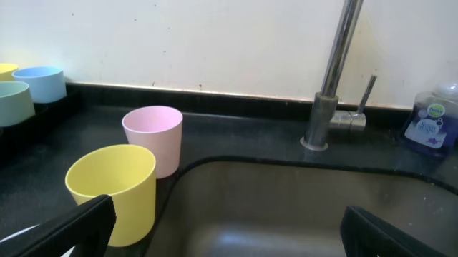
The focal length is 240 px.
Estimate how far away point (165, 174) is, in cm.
33.3
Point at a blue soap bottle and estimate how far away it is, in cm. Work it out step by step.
Pixel: (434, 121)
Edge pixels: (422, 152), (449, 84)
Size in pixels = sqrt((449 - 422)^2 + (152 - 84)^2) = 73 px
Real size ≈ 12.1 cm
Distance = focal length * real size / size in pixels = 240 * 12.1 / 73 = 39.8 cm
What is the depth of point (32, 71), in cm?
45.3
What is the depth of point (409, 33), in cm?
41.8
